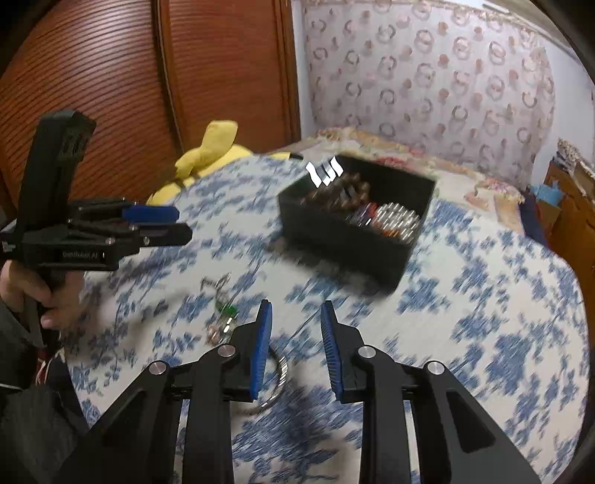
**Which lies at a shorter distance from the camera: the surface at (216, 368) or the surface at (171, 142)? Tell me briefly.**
The surface at (216, 368) is in front.

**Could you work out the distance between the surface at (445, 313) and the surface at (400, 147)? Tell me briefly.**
Close to 1342 millimetres.

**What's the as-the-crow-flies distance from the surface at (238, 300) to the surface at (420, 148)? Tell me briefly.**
~2116 millimetres

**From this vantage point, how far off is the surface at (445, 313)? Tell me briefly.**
It's about 164 millimetres away.

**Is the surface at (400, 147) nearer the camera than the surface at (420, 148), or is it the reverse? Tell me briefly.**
The closer one is the surface at (400, 147).

